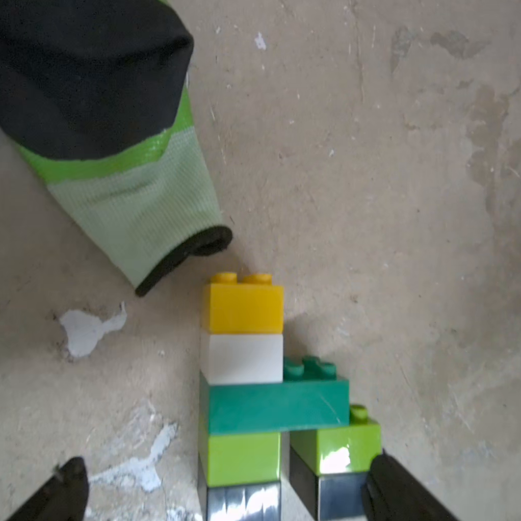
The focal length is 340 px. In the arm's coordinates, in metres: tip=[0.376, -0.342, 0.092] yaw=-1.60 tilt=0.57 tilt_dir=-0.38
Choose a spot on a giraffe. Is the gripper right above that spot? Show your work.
Giraffe: at (274, 407)
Spot straight below the gripper: (211, 422)
Error right in the picture ≈ 0.027 m
Error up in the picture ≈ 0.005 m
Picture right, in the arm's axes = (cos(yaw), sin(yaw)) = (cos(-1.60), sin(-1.60)) = (-0.029, -1.000)
Picture up, in the arm's axes = (-sin(yaw), cos(yaw)) = (1.000, -0.029)
Move = error right * picture right + error up * picture up = 0.027 * (-0.029, -1.000) + 0.005 * (1.000, -0.029) = (0.004, -0.027) m
Target = tip + move = (0.376, -0.342) + (0.004, -0.027) = (0.380, -0.369) m
Distance to move = sqrt(0.004^2 + (-0.027)^2) = 0.027 m
Lined up (within 0.02 m)? 0.027 >= 0.02, so no
